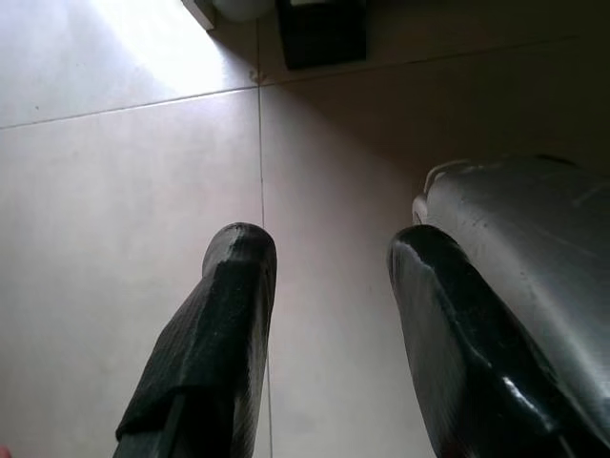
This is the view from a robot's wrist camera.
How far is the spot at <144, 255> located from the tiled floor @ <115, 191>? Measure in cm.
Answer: Roughly 11.8 cm.
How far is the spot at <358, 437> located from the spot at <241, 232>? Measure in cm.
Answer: Roughly 48.4 cm.
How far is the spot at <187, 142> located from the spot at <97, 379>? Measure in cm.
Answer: Roughly 39.4 cm.
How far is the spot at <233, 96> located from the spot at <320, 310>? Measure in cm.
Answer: Roughly 33.7 cm.
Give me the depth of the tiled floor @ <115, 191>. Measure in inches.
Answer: Close to 24.3 in.
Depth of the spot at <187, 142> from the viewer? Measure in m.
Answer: It's about 0.590 m away.
